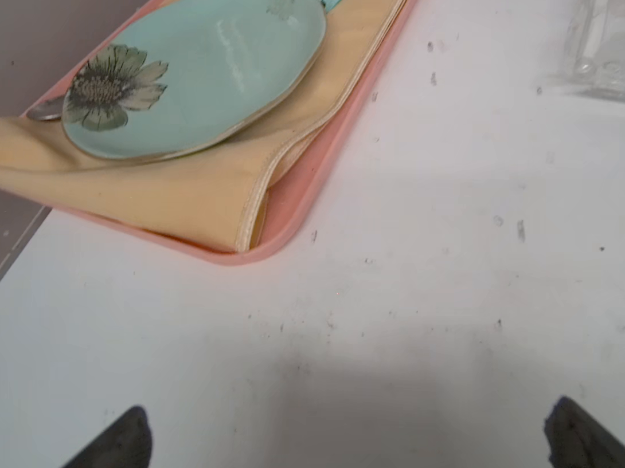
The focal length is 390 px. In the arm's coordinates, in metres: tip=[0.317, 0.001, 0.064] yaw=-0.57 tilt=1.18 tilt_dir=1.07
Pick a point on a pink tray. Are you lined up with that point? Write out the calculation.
Pink tray: pixel (270, 248)
Going straight down, the gripper lands at: (370, 462)
Error right in the image ≈ -0.044 m
Error up in the image ≈ 0.086 m
Image right, in the arm's axes = (cos(yaw), sin(yaw)) = (cos(-0.57), sin(-0.57)) = (0.842, -0.540)
Image up, in the arm's axes = (-sin(yaw), cos(yaw)) = (0.540, 0.842)
Move = error right × image right + error up × image up = -0.044 × (0.842, -0.540) + 0.086 × (0.540, 0.842) = (0.009, 0.096) m
Goal = tip + move = (0.317, 0.001) + (0.009, 0.096) = (0.326, 0.097) m
Distance to move = √(0.009² + 0.096²) = 0.096 m
Lined up (within 0.02 m)? 0.096 ≥ 0.02, so no
